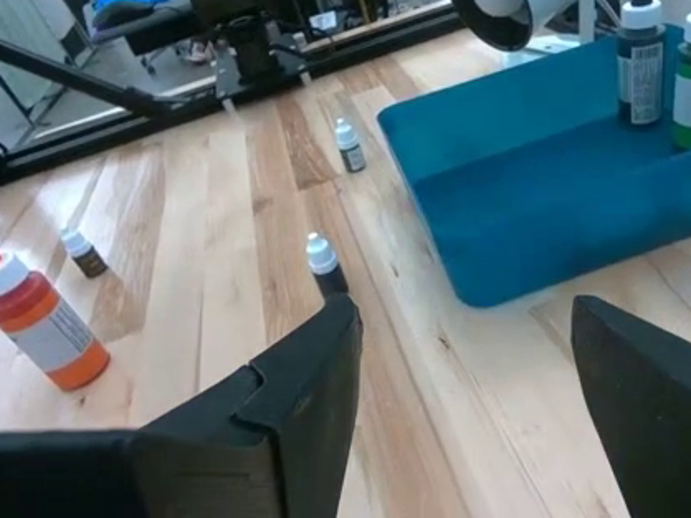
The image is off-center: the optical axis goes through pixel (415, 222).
Q1. In cm, what is the displacement from the camera's optical center to the bottle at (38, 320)? Use the axes x forward, y left, z up.
A1. (31.5, 22.5, -5.8)

